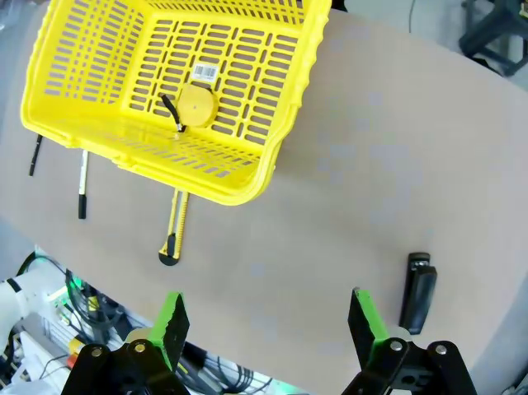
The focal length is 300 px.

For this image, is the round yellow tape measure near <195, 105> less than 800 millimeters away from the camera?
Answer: yes
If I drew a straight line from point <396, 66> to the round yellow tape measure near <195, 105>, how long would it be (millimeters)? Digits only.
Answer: 285
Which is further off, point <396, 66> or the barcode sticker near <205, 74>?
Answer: barcode sticker near <205, 74>
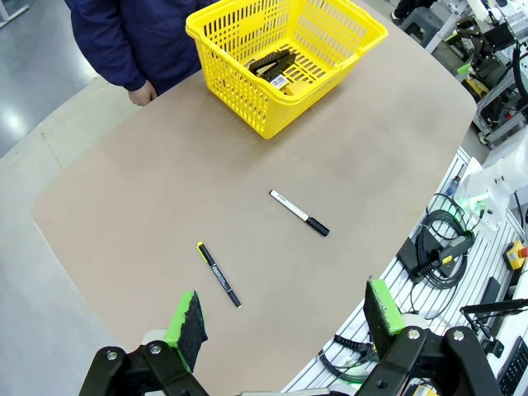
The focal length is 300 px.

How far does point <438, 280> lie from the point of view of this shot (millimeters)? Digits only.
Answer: 711
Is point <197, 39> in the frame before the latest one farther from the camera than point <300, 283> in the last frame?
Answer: no
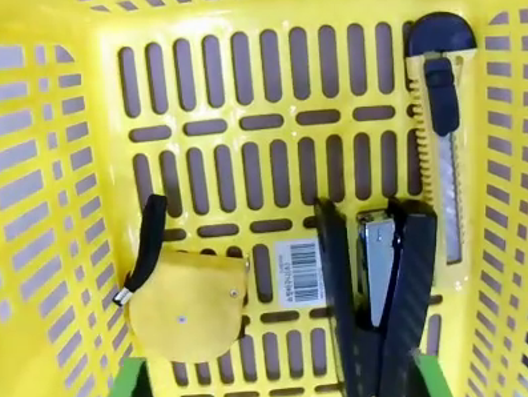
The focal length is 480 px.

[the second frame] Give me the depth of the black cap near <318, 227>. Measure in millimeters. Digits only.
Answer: 559
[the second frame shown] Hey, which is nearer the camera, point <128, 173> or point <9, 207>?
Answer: point <128, 173>
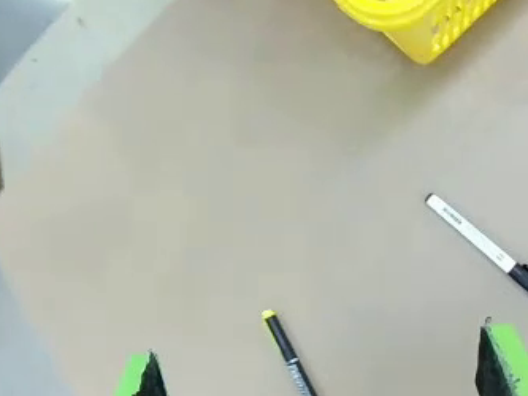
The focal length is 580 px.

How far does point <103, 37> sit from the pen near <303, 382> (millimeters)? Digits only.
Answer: 1531
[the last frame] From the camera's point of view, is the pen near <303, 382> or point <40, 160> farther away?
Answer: point <40, 160>
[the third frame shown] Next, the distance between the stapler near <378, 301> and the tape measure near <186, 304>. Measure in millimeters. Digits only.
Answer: 96
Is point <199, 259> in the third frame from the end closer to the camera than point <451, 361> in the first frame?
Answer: no
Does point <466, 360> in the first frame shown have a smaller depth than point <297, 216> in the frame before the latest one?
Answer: no
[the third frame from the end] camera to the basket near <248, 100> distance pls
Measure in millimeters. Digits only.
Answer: 510
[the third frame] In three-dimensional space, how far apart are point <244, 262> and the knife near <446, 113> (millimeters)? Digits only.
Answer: 123
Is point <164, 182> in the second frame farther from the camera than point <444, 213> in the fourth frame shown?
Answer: yes
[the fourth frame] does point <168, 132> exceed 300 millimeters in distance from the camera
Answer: yes
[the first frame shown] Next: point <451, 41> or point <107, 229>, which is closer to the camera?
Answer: point <107, 229>
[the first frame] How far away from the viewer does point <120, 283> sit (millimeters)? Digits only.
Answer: 516
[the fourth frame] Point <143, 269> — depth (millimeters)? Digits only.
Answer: 539
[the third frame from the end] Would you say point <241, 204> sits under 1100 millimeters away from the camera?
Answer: yes
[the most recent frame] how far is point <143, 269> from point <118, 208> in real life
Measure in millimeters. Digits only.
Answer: 68
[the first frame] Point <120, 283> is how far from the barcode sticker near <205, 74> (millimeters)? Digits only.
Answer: 407
